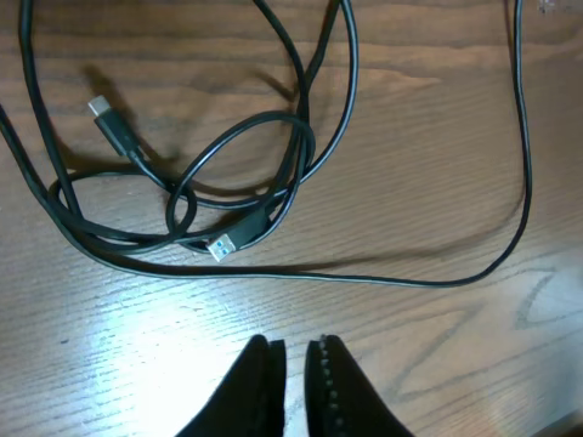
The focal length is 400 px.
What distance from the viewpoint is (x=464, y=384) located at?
13.12 inches

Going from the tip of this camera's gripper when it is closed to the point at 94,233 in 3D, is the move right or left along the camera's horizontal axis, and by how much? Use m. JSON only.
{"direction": "left", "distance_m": 0.100}

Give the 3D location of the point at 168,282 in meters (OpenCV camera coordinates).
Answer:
(-0.070, 0.036, 0.226)

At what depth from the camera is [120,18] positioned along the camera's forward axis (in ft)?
0.641

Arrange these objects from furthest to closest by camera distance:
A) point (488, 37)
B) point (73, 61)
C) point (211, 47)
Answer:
point (488, 37) > point (211, 47) > point (73, 61)

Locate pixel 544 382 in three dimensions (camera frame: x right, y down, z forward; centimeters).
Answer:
(24.5, 15.9, 37.5)

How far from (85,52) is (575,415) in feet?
1.748

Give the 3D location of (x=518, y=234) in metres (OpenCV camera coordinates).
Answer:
(0.186, 0.013, 0.320)

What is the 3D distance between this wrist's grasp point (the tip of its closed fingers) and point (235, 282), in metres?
0.150

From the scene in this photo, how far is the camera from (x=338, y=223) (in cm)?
26.1

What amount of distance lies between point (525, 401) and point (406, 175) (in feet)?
0.873

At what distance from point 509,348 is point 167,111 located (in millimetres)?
342

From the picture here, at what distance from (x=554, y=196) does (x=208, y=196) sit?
0.294 m

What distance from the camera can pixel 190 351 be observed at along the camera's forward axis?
238 millimetres

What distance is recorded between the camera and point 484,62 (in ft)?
0.926

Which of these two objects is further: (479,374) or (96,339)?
(479,374)

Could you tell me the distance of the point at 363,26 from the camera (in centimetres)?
24.3

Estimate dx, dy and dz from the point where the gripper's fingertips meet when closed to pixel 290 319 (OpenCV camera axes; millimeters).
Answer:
(-1, 33, 165)

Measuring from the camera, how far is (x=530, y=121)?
309 millimetres

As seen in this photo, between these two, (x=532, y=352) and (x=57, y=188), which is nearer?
(x=57, y=188)

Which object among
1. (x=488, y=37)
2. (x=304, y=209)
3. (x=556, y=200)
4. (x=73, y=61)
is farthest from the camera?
(x=556, y=200)

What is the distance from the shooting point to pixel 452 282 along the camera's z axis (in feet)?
0.993

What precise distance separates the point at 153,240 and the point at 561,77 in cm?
33.4

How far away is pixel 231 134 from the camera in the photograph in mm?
206

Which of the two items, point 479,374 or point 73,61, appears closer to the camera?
point 73,61

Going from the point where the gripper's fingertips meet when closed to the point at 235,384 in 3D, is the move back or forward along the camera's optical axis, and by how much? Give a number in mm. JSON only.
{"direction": "back", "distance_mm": 26}

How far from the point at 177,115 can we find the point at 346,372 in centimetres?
17.8
